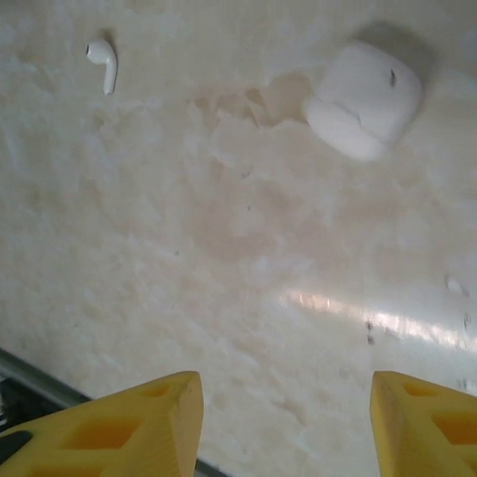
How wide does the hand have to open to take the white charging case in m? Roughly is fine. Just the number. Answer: 0.04
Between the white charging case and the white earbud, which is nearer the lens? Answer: white charging case
